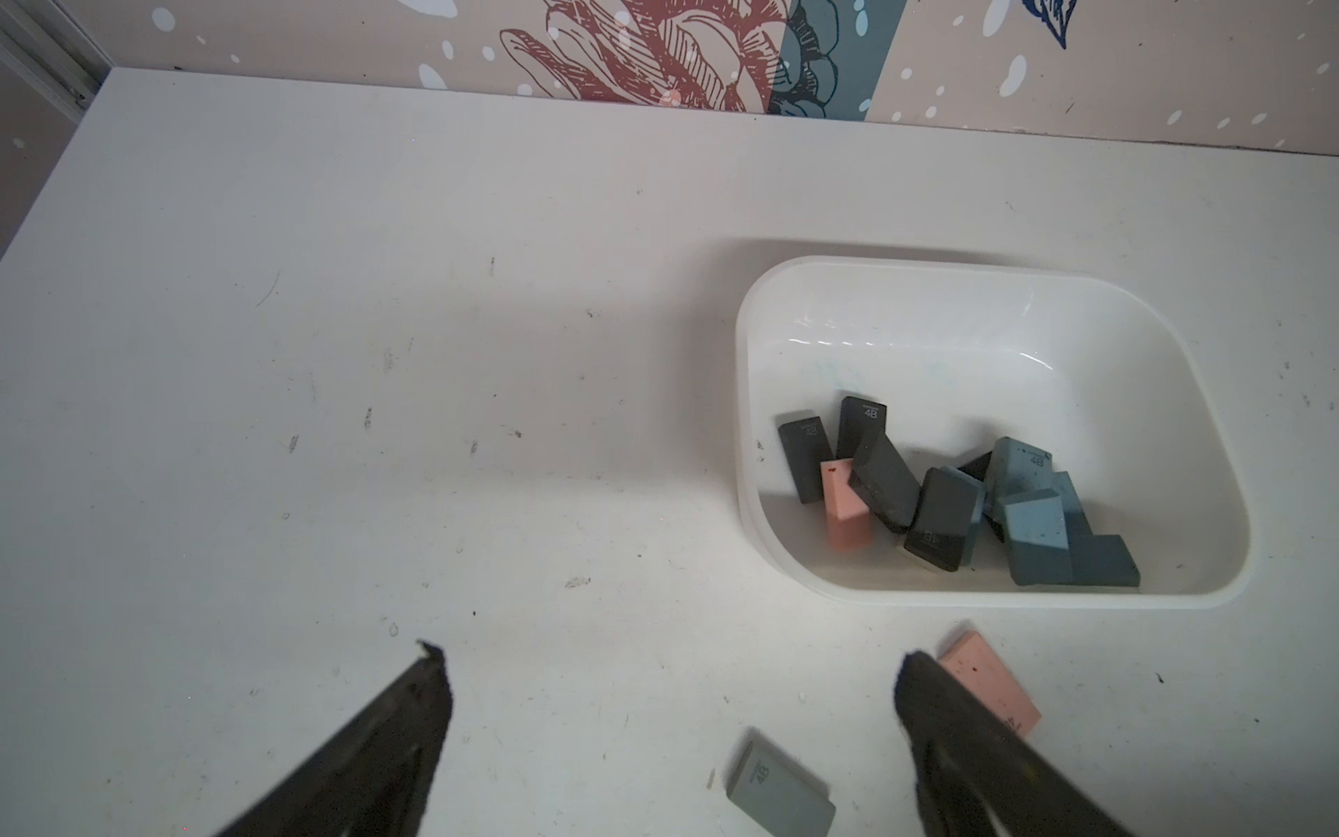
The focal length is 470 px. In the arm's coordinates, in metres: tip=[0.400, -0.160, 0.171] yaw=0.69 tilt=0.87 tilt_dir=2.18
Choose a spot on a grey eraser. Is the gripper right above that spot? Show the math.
Grey eraser: pixel (783, 803)
Where the gripper would land: (637, 640)
Offset right in the picture ~ 0.067 m
Offset up in the picture ~ -0.063 m
Picture right, in the arm's axes = (cos(yaw), sin(yaw)) = (cos(0.69), sin(0.69)) = (0.771, 0.637)
Picture up, in the arm's axes = (-sin(yaw), cos(yaw)) = (-0.637, 0.771)
Move = offset right * picture right + offset up * picture up = 0.067 * (0.771, 0.637) + (-0.063) * (-0.637, 0.771) = (0.092, -0.006) m
New position = tip + move = (0.400, -0.160) + (0.092, -0.006) = (0.492, -0.166) m
Distance to move = sqrt(0.092**2 + (-0.006)**2) = 0.092 m
Lined up (within 0.02 m)? 0.092 >= 0.02, so no
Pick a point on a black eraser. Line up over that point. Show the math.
Black eraser: pixel (806, 446)
Where the gripper would land: (637, 640)
Offset right in the picture ~ 0.094 m
Offset up in the picture ~ 0.096 m
Picture right, in the arm's axes = (cos(yaw), sin(yaw)) = (cos(0.69), sin(0.69)) = (0.771, 0.637)
Picture up, in the arm's axes = (-sin(yaw), cos(yaw)) = (-0.637, 0.771)
Move = offset right * picture right + offset up * picture up = 0.094 * (0.771, 0.637) + 0.096 * (-0.637, 0.771) = (0.011, 0.134) m
New position = tip + move = (0.400, -0.160) + (0.011, 0.134) = (0.411, -0.026) m
Distance to move = sqrt(0.011**2 + 0.134**2) = 0.134 m
Lined up before moving (within 0.02 m)? 0.134 >= 0.02, so no
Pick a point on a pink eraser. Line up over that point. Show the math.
Pink eraser: pixel (969, 660)
Where the gripper would land: (637, 640)
Offset right in the picture ~ 0.169 m
Offset up in the picture ~ -0.009 m
Picture right, in the arm's axes = (cos(yaw), sin(yaw)) = (cos(0.69), sin(0.69)) = (0.771, 0.637)
Picture up, in the arm's axes = (-sin(yaw), cos(yaw)) = (-0.637, 0.771)
Move = offset right * picture right + offset up * picture up = 0.169 * (0.771, 0.637) + (-0.009) * (-0.637, 0.771) = (0.136, 0.101) m
New position = tip + move = (0.400, -0.160) + (0.136, 0.101) = (0.536, -0.059) m
Distance to move = sqrt(0.136**2 + 0.101**2) = 0.169 m
Lined up before moving (within 0.02 m)? 0.169 >= 0.02, so no
